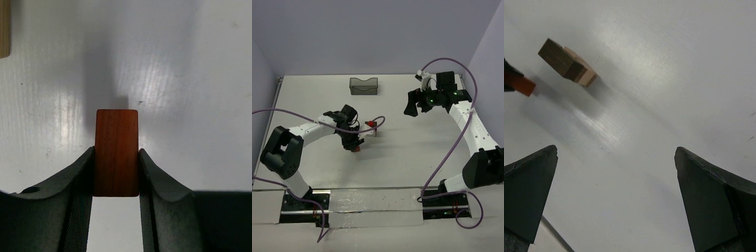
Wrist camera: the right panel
In camera coordinates, the dark brown block at <558, 55> has a depth of 0.299 m.
Horizontally, the dark brown block at <558, 55> is offset from the gripper to the left.
